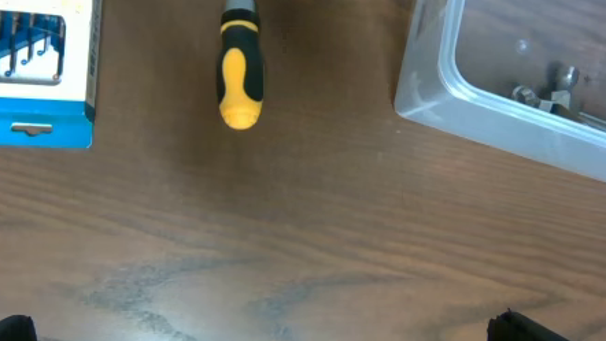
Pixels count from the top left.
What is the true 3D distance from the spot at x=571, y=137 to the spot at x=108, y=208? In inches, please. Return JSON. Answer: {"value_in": 10.5}
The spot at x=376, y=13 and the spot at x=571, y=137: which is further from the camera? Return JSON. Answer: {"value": "spot at x=376, y=13"}
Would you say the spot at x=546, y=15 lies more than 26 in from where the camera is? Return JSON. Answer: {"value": false}
